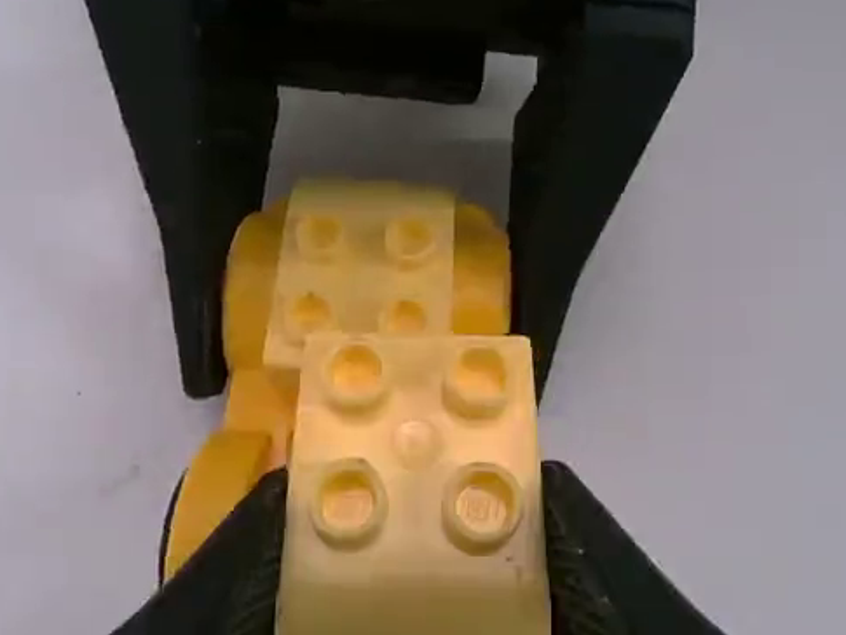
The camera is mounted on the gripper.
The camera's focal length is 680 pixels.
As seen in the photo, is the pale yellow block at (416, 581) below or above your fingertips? Below
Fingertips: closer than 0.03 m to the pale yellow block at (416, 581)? Yes
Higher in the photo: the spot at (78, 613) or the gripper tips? The gripper tips
